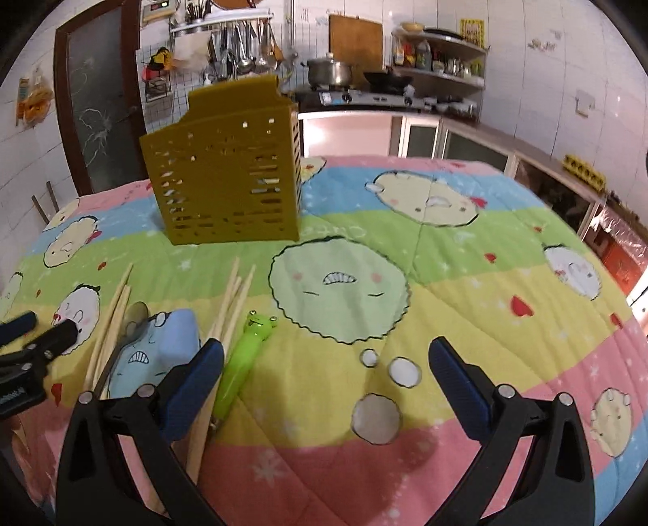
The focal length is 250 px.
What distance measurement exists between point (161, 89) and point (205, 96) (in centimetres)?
119.1

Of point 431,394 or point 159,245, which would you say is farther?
point 159,245

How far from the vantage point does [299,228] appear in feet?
0.841

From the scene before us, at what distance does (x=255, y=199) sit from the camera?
0.219 m

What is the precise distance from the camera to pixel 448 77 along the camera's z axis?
1235mm

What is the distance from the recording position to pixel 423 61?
1279 mm

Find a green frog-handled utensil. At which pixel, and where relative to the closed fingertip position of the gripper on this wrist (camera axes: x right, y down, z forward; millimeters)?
(243, 356), offset (-54, 23, 20)

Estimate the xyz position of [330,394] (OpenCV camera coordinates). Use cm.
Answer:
(0.3, 7.7, 13.5)

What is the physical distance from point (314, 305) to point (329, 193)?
0.180m

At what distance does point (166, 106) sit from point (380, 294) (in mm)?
1600

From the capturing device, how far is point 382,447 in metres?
0.109

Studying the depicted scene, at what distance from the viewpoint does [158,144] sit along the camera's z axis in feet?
0.570

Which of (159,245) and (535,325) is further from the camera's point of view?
(159,245)

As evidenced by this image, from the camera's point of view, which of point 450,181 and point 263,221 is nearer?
point 263,221

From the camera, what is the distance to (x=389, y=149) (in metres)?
1.335

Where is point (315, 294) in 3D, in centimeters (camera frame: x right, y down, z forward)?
(-0.7, 2.2, 19.2)

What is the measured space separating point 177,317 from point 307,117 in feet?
3.472

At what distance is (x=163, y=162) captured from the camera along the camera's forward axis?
18.7cm
